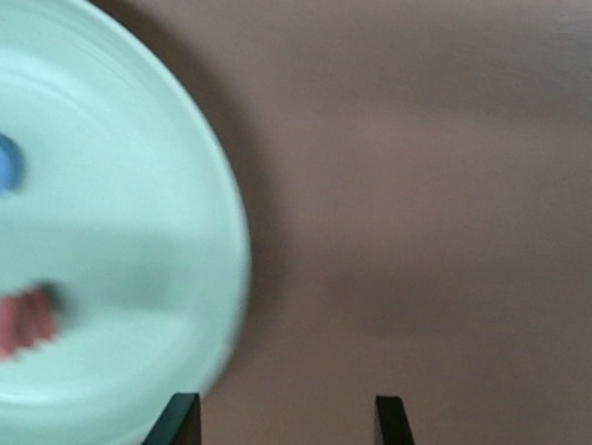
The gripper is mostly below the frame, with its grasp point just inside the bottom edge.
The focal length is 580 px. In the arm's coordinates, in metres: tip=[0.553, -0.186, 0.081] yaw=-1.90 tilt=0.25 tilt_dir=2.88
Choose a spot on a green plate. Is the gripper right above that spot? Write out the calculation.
Green plate: pixel (124, 217)
Going straight down, the gripper lands at: (293, 303)
Offset right in the image ~ -0.064 m
Offset up in the image ~ 0.043 m
Image right, in the arm's axes = (cos(yaw), sin(yaw)) = (cos(-1.90), sin(-1.90)) = (-0.323, -0.946)
Image up, in the arm's axes = (-sin(yaw), cos(yaw)) = (0.946, -0.323)
Move = offset right * image right + offset up * image up = -0.064 * (-0.323, -0.946) + 0.043 * (0.946, -0.323) = (0.061, 0.047) m
New position = tip + move = (0.553, -0.186) + (0.061, 0.047) = (0.614, -0.139) m
Length of the move = sqrt(0.061**2 + 0.047**2) = 0.077 m
Lined up (within 0.02 m)? 0.077 >= 0.02, so no
